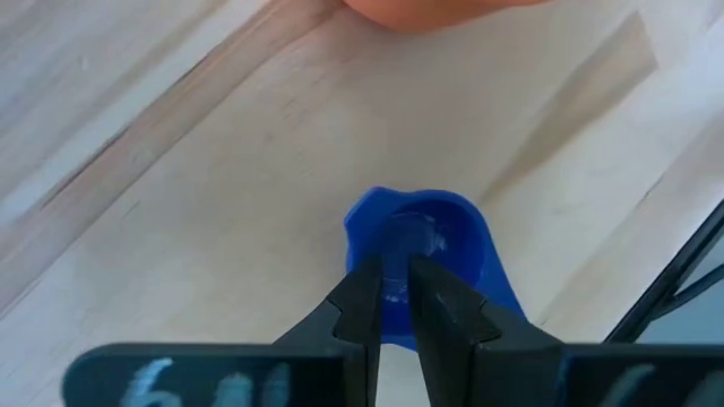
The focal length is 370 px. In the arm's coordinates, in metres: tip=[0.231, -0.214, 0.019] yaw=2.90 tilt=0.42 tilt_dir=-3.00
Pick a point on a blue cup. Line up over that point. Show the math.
Blue cup: at (423, 222)
Going straight down, the gripper lands at: (372, 251)
Offset right in the image ≈ 0.022 m
Offset up in the image ≈ 0.007 m
Image right, in the arm's axes = (cos(yaw), sin(yaw)) = (cos(2.90), sin(2.90)) = (-0.971, 0.239)
Image up, in the arm's axes = (-sin(yaw), cos(yaw)) = (-0.239, -0.971)
Move = offset right * image right + offset up * image up = 0.022 * (-0.971, 0.239) + 0.007 * (-0.239, -0.971) = (-0.023, -0.002) m
Goal = tip + move = (0.231, -0.214) + (-0.023, -0.002) = (0.208, -0.216) m
Distance to move = sqrt((-0.023)^2 + (-0.002)^2) = 0.023 m
Lined up before moving (within 0.02 m)? 0.023 >= 0.02, so no
